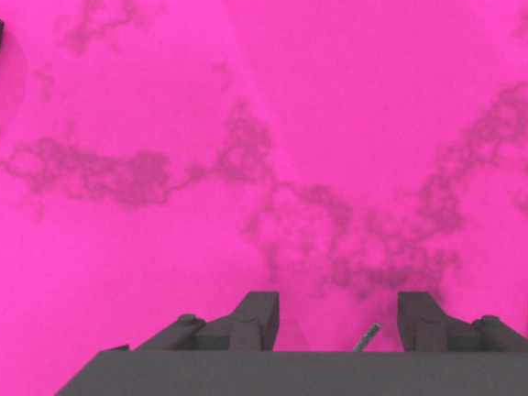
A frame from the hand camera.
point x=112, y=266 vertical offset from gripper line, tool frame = 1 cm up
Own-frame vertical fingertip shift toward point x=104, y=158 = Up
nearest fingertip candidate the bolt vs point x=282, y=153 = The bolt
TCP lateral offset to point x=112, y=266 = 7 cm left
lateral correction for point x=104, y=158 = 8 cm left
